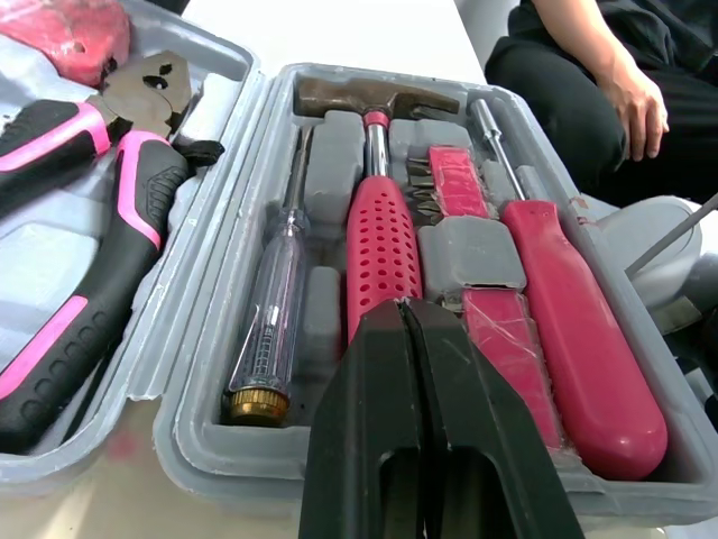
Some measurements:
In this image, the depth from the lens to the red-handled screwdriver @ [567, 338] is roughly 11.2 cm.
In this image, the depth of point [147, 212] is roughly 12.7 cm.
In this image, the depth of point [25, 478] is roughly 8.1 cm.
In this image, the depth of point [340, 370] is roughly 7.5 cm.
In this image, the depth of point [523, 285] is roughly 12.5 cm.
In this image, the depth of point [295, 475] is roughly 8.5 cm.
